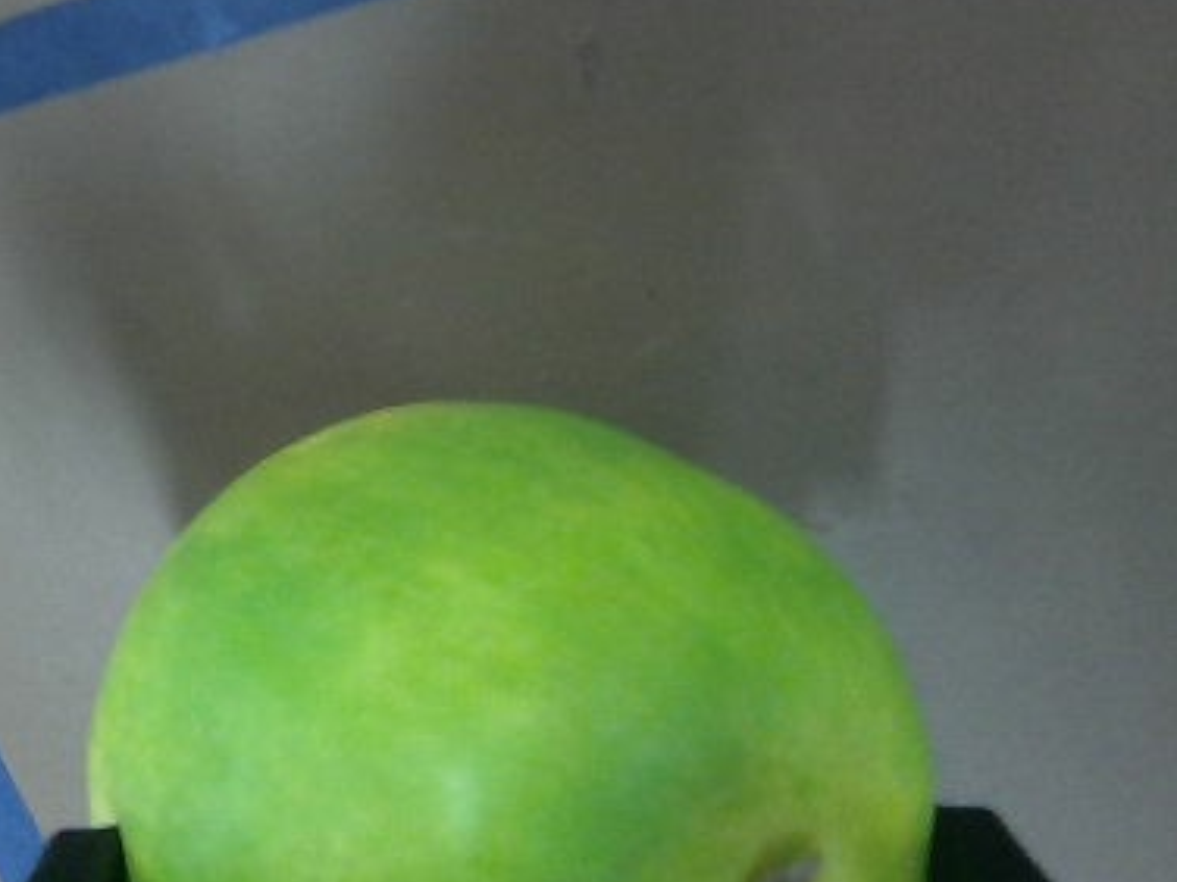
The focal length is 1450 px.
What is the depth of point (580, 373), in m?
0.17
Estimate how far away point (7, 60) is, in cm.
16.2
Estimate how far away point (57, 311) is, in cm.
17.4
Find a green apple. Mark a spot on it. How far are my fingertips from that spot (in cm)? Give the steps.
Where the fingertips would meet: pixel (512, 857), depth ≈ 16.0 cm
Green apple: pixel (511, 767), depth ≈ 12.2 cm
Forward = object depth - fingertip depth = 12.2 - 16.0 = -3.8 cm
Right of the fingertips ≈ -0.3 cm
Down from the fingertips ≈ -2.1 cm
Distance = √(forward² + right² + down²) = √((-3.8)² + (-0.3)² + (-2.1)²) = 4.4 cm
